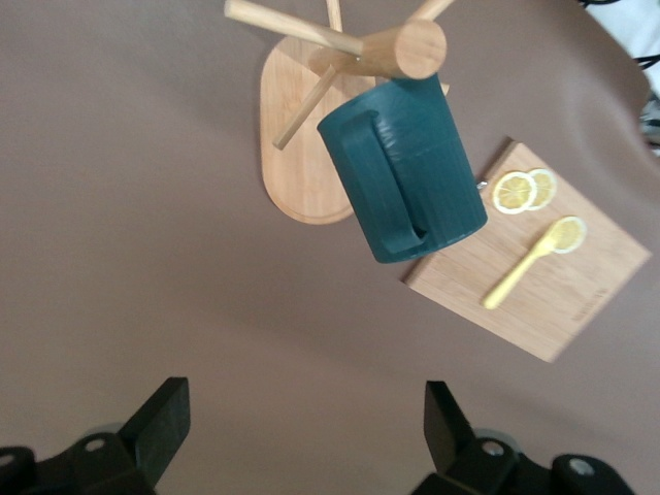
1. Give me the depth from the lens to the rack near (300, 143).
45.8 cm
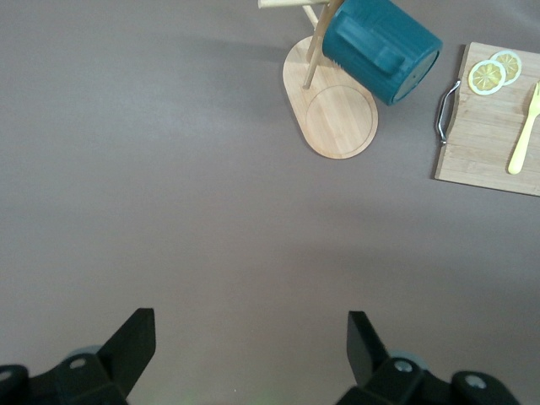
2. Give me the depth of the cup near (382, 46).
30.3 cm
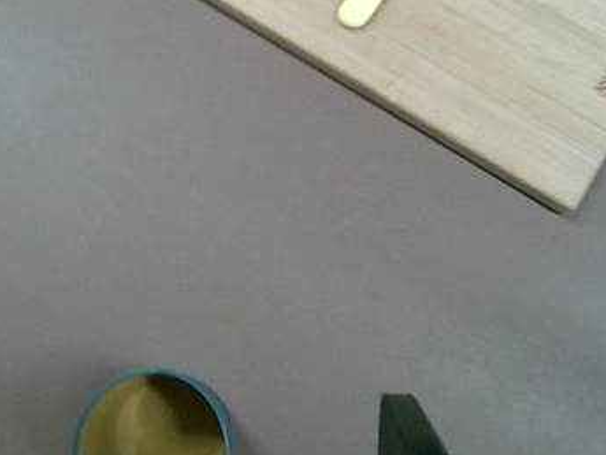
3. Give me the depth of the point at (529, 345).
47.0 cm
